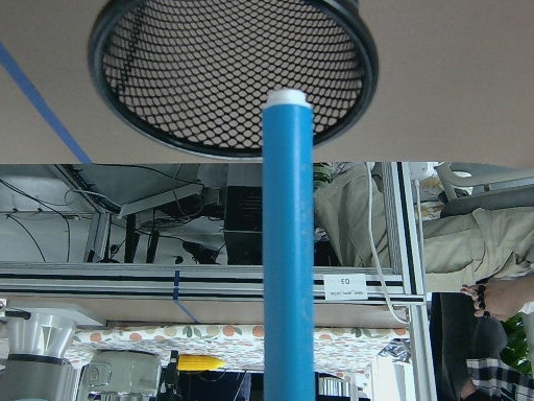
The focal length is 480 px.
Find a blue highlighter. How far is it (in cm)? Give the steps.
Pixel: (288, 252)
Edge pixels: (263, 264), (313, 264)
Span in pixels = 313 - 263 = 50 px
Actual span ~ 1.2 cm
Distance = focal length * actual span / span in pixels = 480 * 1.2 / 50 = 11.5 cm
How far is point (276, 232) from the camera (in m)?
0.12
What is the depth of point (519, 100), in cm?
40.4
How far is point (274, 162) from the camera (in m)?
0.12
